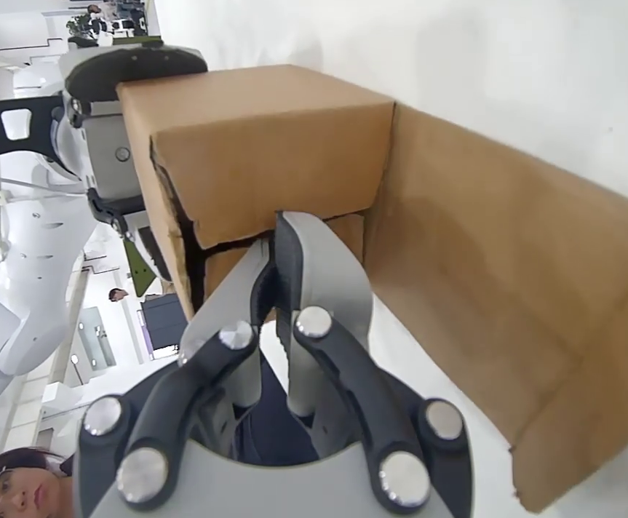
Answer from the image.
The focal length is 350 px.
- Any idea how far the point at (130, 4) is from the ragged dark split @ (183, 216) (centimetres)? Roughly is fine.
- approx. 539 centimeters
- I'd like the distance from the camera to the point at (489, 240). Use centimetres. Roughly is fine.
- approx. 9 centimeters
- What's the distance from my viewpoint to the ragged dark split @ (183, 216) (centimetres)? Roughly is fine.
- approx. 10 centimeters
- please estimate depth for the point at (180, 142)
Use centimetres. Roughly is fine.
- approx. 9 centimeters
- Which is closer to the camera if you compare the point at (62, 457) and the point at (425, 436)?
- the point at (425, 436)
